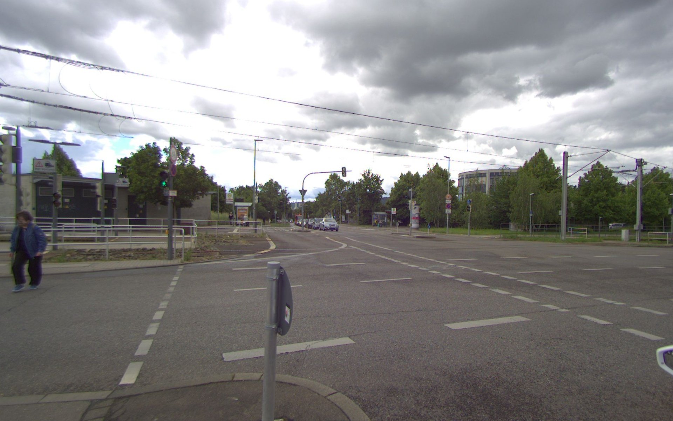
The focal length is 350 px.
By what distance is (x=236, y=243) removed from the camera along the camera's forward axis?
1749cm

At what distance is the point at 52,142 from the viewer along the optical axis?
40353mm

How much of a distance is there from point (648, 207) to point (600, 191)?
33.7 ft

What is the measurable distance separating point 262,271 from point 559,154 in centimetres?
2994

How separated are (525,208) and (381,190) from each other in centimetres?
2962

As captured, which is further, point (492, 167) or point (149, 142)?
point (492, 167)

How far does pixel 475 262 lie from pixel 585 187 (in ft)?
184

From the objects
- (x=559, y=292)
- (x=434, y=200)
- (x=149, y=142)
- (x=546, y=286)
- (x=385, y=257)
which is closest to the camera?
(x=559, y=292)

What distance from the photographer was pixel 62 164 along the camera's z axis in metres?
40.1

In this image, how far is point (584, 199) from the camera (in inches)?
2156

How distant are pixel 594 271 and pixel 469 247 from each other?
803 cm

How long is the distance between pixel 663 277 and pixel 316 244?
13.2 m

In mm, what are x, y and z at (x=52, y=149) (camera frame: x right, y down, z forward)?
(-33408, -7132, 40208)

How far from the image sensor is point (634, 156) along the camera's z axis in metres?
35.7

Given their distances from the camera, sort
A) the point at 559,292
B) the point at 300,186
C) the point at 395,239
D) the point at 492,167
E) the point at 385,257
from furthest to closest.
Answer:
the point at 492,167
the point at 300,186
the point at 395,239
the point at 385,257
the point at 559,292

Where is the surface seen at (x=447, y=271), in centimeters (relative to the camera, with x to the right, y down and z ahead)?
(313, 162, 999)

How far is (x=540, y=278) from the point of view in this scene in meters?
8.96

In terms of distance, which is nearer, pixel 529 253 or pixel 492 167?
pixel 529 253

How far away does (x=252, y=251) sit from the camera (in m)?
14.4

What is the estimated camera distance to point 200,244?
16356 millimetres

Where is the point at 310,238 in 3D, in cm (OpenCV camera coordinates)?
(-195, 161, 2330)

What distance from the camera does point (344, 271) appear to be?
9.44 meters

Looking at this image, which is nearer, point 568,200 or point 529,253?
point 529,253
